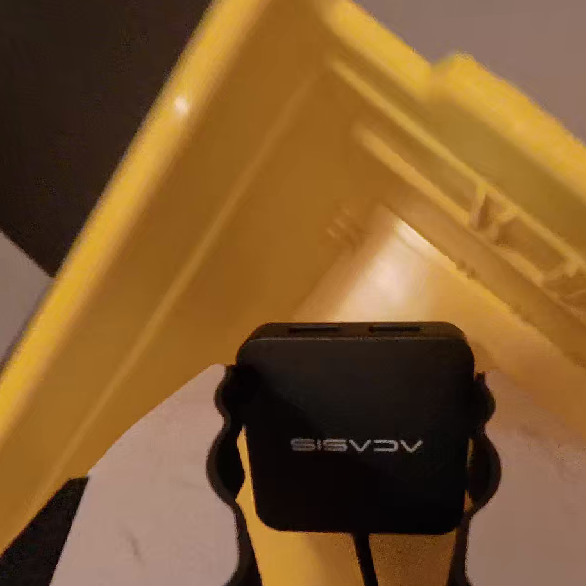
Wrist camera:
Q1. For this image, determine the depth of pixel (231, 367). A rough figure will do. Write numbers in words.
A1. Thirteen centimetres.

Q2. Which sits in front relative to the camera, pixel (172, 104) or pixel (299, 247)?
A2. Pixel (172, 104).

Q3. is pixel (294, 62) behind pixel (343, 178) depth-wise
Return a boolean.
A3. False

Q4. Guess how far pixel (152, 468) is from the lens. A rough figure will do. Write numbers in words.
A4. Nine centimetres.

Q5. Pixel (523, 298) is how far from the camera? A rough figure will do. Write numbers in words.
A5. Fifteen centimetres.

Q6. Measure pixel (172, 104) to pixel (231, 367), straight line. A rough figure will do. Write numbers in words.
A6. Six centimetres.

